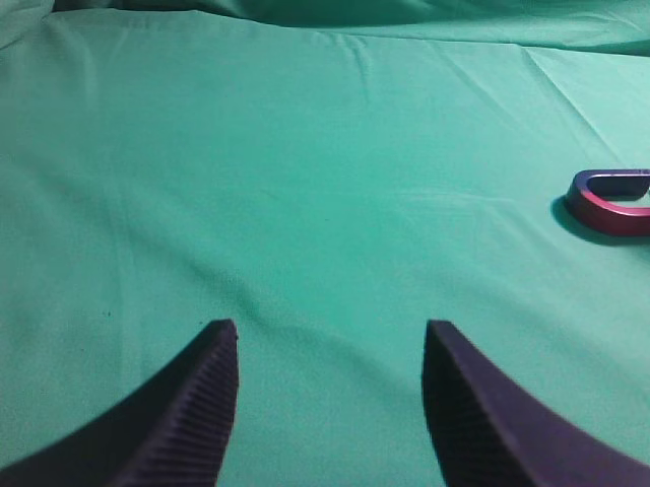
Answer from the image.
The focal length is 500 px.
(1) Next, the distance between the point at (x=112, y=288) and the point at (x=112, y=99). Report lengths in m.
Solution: ~0.218 meters
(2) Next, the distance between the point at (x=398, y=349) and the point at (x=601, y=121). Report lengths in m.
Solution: ~0.336 meters
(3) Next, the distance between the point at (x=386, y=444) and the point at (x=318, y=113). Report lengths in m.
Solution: ~0.292 meters
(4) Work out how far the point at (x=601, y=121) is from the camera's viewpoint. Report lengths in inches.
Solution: ~17.9 inches
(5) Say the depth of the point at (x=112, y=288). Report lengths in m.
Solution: ~0.263 meters
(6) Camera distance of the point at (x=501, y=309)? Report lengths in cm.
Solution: ~27.2 centimeters
